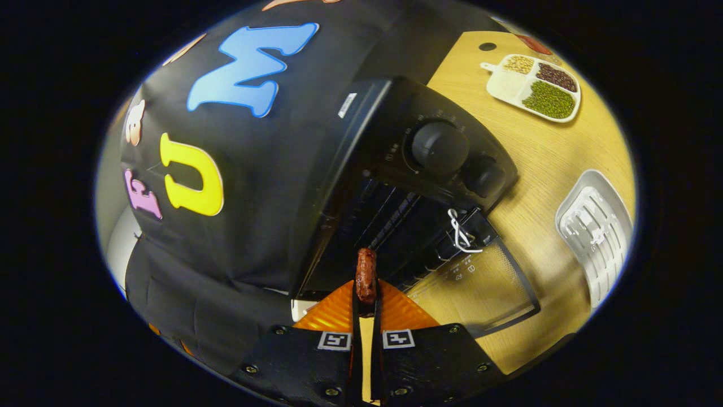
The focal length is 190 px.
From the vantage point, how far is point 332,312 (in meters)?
0.087

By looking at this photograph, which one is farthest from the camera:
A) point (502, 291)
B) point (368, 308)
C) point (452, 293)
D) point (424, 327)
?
point (452, 293)

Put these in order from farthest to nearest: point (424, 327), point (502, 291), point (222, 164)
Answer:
point (222, 164) > point (502, 291) > point (424, 327)

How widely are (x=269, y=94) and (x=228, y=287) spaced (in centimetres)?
81.1

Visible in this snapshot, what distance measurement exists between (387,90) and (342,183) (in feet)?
0.229

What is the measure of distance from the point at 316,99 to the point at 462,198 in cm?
38.5

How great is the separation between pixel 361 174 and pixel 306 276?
0.164m

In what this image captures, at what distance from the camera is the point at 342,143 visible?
0.106 meters

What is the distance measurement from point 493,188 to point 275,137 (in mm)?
457

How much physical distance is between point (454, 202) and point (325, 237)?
0.386 ft

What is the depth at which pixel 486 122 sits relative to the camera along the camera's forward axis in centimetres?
19.1

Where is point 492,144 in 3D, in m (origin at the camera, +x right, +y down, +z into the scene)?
(0.107, -0.058, 0.111)

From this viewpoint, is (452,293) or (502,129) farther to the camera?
(452,293)

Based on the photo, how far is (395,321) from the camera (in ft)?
0.254

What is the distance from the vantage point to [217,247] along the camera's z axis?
0.489 m

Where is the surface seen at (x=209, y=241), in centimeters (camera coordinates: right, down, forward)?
(-56.6, 14.4, 47.5)

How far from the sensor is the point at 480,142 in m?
0.107

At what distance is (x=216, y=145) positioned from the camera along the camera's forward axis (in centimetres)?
33.8

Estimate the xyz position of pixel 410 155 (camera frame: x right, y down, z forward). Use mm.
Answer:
(30, -37, 105)

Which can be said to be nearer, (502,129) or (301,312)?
(502,129)

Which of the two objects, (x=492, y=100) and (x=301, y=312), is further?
(x=301, y=312)

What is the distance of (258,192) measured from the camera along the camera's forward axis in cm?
45.8

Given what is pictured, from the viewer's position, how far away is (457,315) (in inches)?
7.19
